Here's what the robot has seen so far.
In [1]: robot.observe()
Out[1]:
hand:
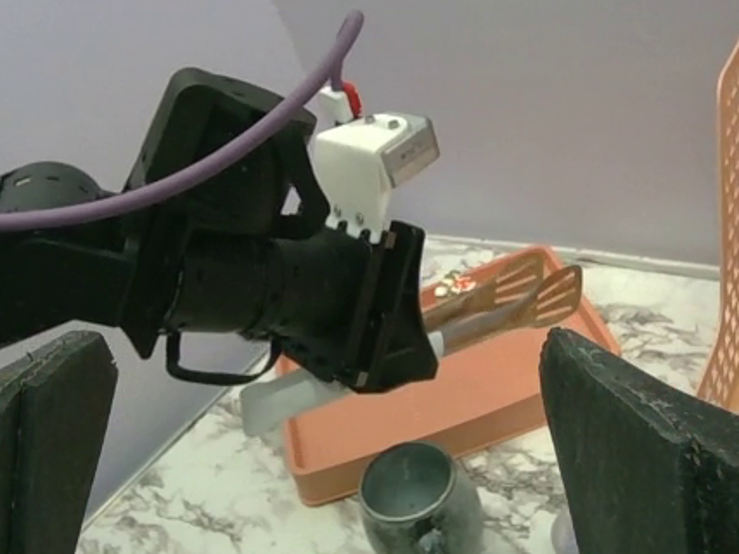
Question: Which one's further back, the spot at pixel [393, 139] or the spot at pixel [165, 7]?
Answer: spot at pixel [165, 7]

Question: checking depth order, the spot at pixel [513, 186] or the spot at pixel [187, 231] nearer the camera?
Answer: spot at pixel [187, 231]

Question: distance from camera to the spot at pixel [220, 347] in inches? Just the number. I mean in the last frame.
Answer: 37.8

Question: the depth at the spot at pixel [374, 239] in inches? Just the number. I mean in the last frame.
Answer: 16.3

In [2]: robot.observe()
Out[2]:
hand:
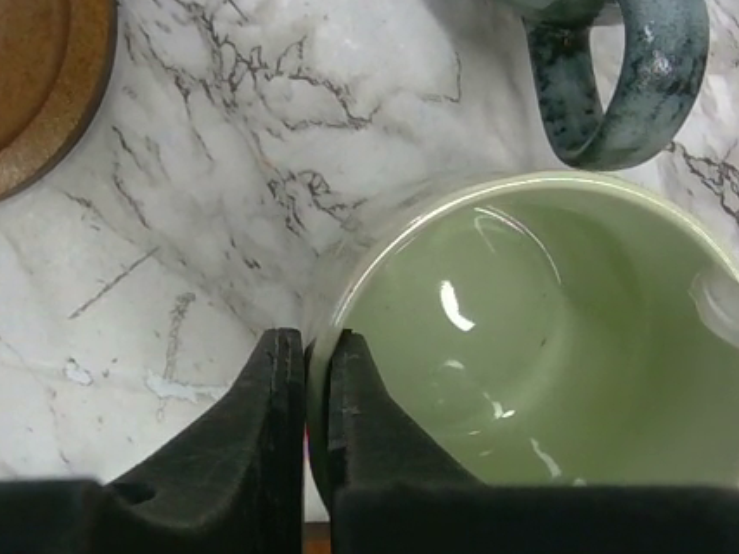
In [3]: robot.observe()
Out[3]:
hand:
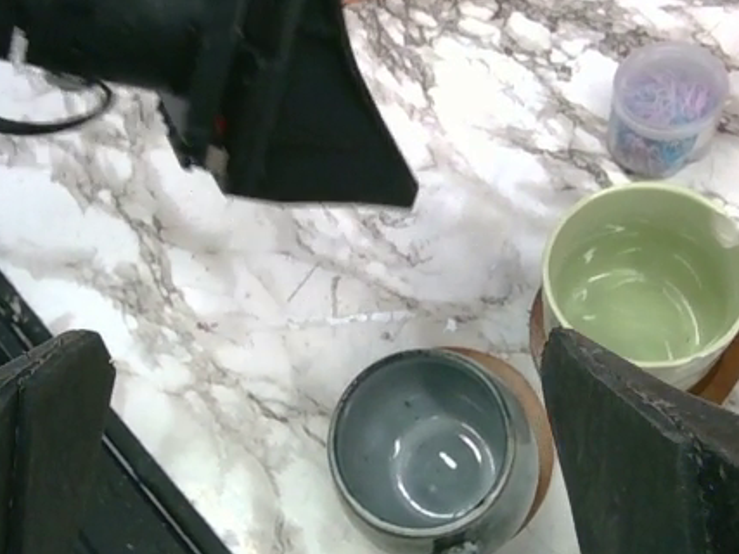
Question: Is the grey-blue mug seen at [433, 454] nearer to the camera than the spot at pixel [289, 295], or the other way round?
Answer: grey-blue mug seen at [433, 454]

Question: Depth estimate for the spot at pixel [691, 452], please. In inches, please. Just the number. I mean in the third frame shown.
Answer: 3.4

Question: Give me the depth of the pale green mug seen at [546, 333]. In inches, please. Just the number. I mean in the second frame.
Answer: 7.8

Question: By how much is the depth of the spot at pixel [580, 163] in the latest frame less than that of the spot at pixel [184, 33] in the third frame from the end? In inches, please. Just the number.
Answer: 16.2

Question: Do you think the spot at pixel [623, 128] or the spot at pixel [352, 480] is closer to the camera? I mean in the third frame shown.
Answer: spot at pixel [352, 480]

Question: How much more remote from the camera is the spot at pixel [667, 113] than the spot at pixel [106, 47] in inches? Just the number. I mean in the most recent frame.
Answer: 6.8

